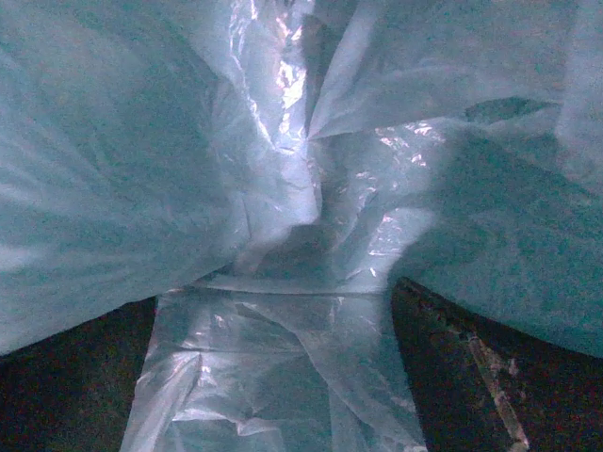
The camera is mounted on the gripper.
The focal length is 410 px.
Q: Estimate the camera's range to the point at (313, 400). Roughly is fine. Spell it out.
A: Five inches
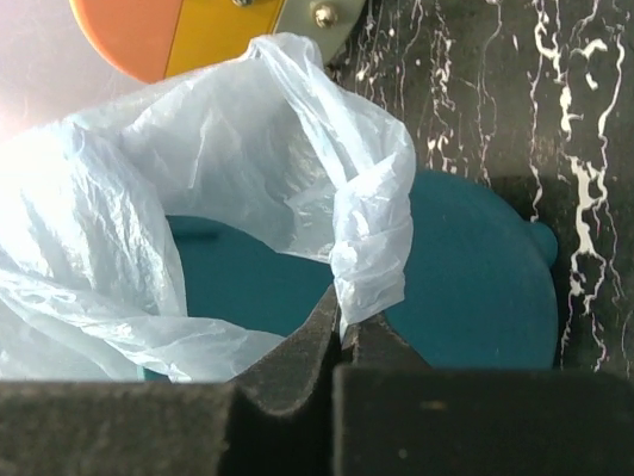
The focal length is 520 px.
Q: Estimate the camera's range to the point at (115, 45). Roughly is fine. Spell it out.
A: Seventeen inches
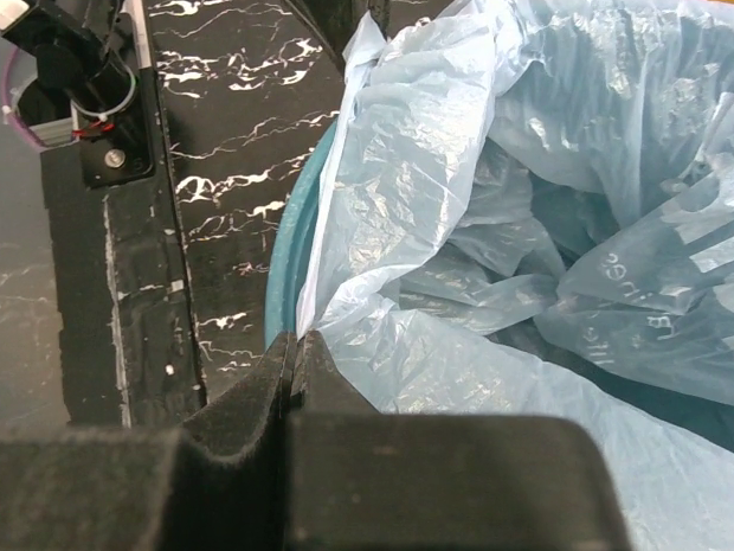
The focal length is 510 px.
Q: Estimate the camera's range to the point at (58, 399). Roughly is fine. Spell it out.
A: Seventeen inches
